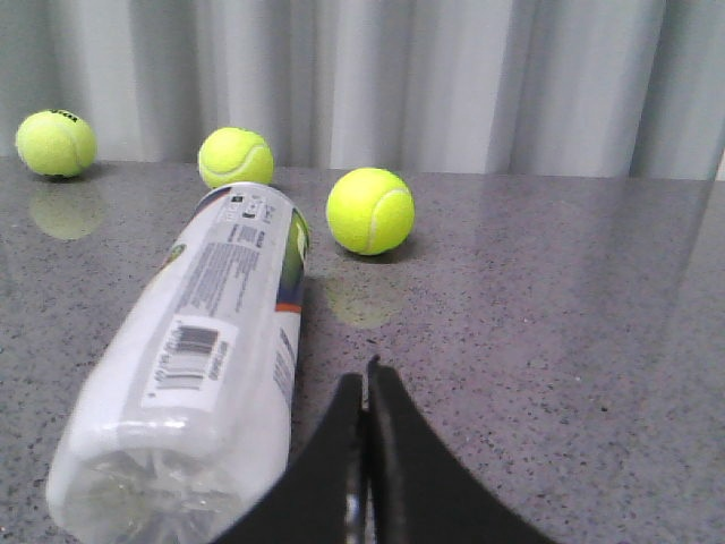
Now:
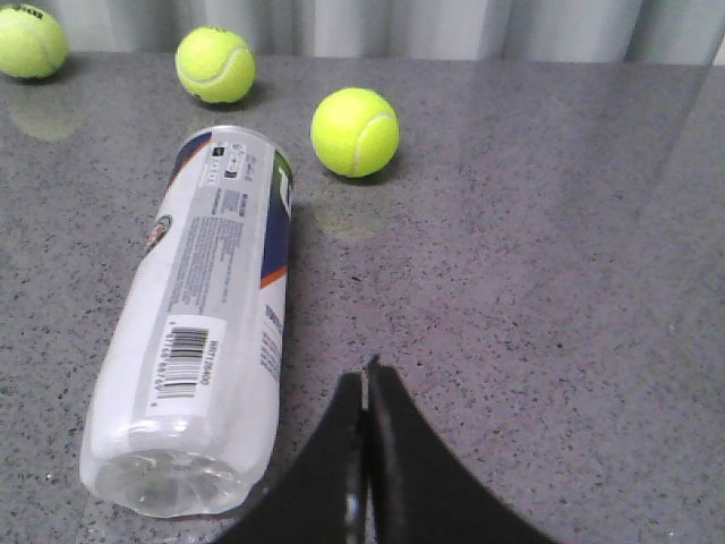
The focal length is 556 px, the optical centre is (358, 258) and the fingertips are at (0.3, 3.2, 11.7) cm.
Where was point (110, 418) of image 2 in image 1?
[96, 412]
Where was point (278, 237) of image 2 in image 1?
[293, 280]
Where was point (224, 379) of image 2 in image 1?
[235, 379]
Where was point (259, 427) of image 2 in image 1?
[268, 449]
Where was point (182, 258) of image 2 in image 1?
[194, 272]
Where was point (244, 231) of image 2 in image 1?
[260, 259]
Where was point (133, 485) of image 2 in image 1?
[105, 521]
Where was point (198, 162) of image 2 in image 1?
[216, 207]
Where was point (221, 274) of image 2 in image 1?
[235, 288]
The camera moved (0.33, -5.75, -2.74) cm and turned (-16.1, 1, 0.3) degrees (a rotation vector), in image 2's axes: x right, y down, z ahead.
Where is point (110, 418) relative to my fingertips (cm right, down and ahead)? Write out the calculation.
In image 1: (96, 412)
Lens distortion: small
With the camera's turn undone = (96, 412) rotated by (16.1, -1, -0.3) degrees = (94, 254)
Shift in y = 254 − 418 = -164 px
Pixels from centre = 254 − 258 = -4 px
Depth = (focal length × move down − pixels from centre × move ahead) ÷ shift = (556 × (-5.75) − (-4) × (-2.74)) ÷ (-164) = (-3197 − 10.96) ÷ (-164) = -3207.96 ÷ (-164) = 19.6 cm
Right of the camera = (x − centre x) × depth ÷ focal length = (110 − 358) × 19.6 ÷ 556 = -8.7 cm
Down from the camera = (y − centre y) × depth ÷ focal length = (418 − 258) × 19.6 ÷ 556 = 5.6 cm
From the fingertips = (right, down, depth) − fingertips = (-8.7, 5.6, 19.6) − (0.3, 3.2, 11.7) = (-9.0, 2.4, 7.9) cm
Between the fingers? no
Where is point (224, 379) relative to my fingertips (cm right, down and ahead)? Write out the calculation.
In image 1: (235, 379)
Lens distortion: small
With the camera's turn undone = (235, 379) rotated by (16.1, -1, -0.3) degrees = (228, 222)
Shift in y = 222 − 379 = -157 px
Pixels from centre = 222 − 258 = -36 px
Depth = (focal length × move down − pixels from centre × move ahead) ÷ shift = (556 × (-5.75) − (-36) × (-2.74)) ÷ (-157) = (-3197 − 98.64) ÷ (-157) = -3295.64 ÷ (-157) = 21.0 cm
Right of the camera = (x − centre x) × depth ÷ focal length = (224 − 358) × 21.0 ÷ 556 = -5.1 cm
Down from the camera = (y − centre y) × depth ÷ focal length = (379 − 258) × 21.0 ÷ 556 = 4.6 cm
From the fingertips = (right, down, depth) − fingertips = (-5.1, 4.6, 21.0) − (0.3, 3.2, 11.7) = (-5.4, 1.4, 9.3) cm
Between the fingers? no
